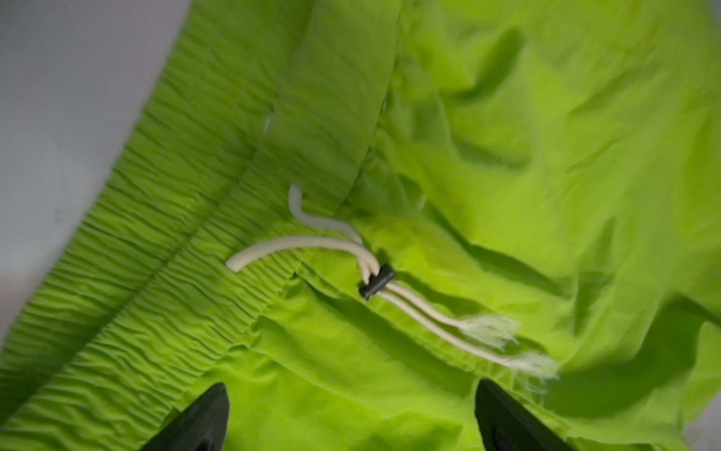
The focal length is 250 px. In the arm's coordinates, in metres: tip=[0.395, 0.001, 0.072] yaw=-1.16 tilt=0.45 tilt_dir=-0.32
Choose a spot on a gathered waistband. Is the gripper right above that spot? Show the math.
Gathered waistband: at (163, 241)
Where the gripper would land: (321, 326)
Error right in the picture ≈ -0.074 m
Error up in the picture ≈ 0.048 m
Picture right, in the arm's axes = (cos(yaw), sin(yaw)) = (cos(-1.16), sin(-1.16)) = (0.399, -0.917)
Picture up, in the arm's axes = (-sin(yaw), cos(yaw)) = (0.917, 0.399)
Move = error right · picture right + error up · picture up = -0.074 · (0.399, -0.917) + 0.048 · (0.917, 0.399) = (0.014, 0.087) m
New position = tip + move = (0.395, 0.001) + (0.014, 0.087) = (0.409, 0.088) m
Distance to move = √(0.014² + 0.087²) = 0.088 m
Lined up (within 0.02 m)? 0.088 ≥ 0.02, so no
